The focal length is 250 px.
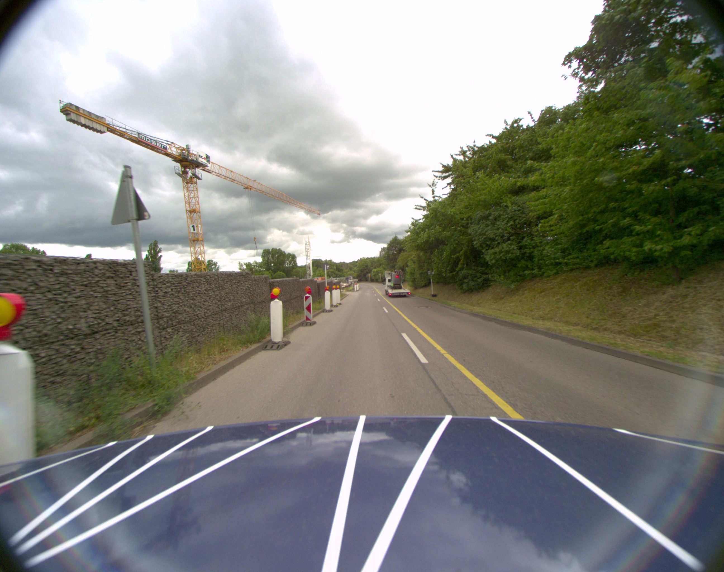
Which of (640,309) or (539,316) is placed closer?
(640,309)

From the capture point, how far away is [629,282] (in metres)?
7.58

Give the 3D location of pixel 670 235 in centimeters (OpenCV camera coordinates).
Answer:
(716, -124, 593)

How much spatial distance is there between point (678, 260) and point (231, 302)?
435 inches

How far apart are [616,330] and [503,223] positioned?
24.9ft

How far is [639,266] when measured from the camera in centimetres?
733

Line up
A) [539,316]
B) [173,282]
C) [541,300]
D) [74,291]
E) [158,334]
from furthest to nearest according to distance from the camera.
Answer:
[541,300]
[539,316]
[173,282]
[158,334]
[74,291]

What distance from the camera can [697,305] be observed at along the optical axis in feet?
18.6

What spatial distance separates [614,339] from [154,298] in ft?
33.5

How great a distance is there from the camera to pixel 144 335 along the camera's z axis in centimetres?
377

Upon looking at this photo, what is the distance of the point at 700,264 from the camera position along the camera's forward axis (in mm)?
6362

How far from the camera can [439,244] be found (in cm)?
1874

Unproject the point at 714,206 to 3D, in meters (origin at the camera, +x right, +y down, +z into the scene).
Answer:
(8.36, -1.96, 6.05)

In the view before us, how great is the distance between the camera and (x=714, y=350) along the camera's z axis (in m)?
4.76

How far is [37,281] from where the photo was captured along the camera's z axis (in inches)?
117

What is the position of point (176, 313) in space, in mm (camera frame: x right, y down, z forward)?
(-3716, 486, 5056)

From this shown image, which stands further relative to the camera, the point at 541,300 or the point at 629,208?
the point at 541,300

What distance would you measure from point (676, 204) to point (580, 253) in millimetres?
3791

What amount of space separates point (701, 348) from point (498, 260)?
8.05 metres

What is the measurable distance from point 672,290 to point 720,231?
150 centimetres

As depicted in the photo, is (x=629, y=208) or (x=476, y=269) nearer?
(x=629, y=208)

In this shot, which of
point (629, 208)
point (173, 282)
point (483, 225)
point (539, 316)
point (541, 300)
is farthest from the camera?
point (483, 225)

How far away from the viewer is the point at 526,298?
11.5 m
